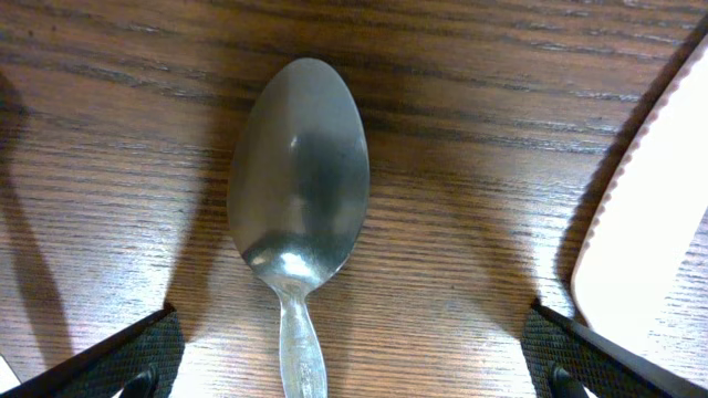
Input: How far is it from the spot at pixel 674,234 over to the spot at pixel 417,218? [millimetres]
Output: ~57 millimetres
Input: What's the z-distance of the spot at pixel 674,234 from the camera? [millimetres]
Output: ~79 millimetres
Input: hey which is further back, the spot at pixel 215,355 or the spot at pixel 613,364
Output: the spot at pixel 215,355
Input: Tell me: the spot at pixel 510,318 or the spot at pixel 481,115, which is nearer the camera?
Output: the spot at pixel 481,115
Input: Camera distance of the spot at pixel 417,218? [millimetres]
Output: ~83 millimetres
